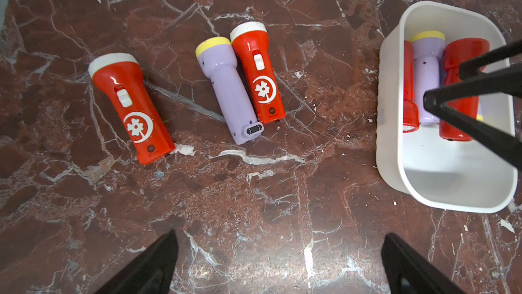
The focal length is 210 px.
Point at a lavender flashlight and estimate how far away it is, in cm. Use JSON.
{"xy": [215, 55], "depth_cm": 24.8}
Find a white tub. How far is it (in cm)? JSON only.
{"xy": [454, 175], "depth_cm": 31.6}
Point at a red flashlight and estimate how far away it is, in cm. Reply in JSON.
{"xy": [117, 75], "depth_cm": 22.9}
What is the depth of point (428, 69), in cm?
29.7
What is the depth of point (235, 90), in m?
0.255
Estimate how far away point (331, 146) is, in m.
0.299
